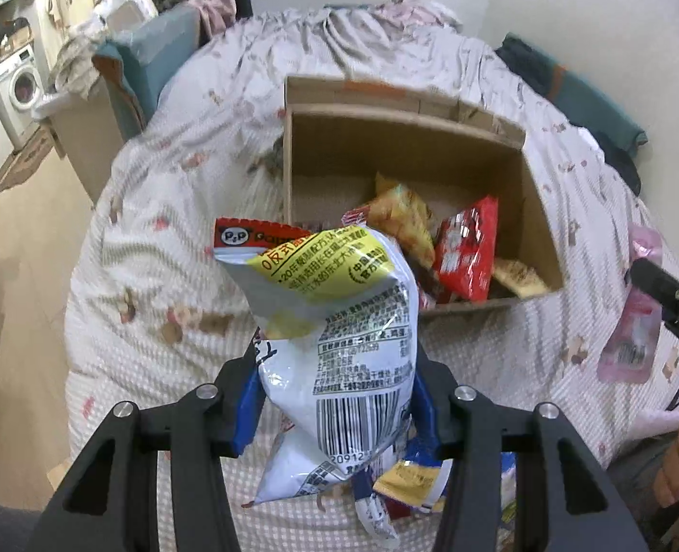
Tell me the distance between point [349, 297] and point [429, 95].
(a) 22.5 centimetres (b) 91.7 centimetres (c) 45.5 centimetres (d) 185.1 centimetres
(c) 45.5 centimetres
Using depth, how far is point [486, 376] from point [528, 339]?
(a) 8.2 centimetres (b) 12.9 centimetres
(a) 8.2 centimetres
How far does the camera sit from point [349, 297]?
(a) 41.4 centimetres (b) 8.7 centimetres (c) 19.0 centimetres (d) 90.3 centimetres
(b) 8.7 centimetres
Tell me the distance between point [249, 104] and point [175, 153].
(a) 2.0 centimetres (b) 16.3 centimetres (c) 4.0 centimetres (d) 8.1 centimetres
(b) 16.3 centimetres
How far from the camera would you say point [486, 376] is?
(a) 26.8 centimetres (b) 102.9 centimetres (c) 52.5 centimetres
(a) 26.8 centimetres
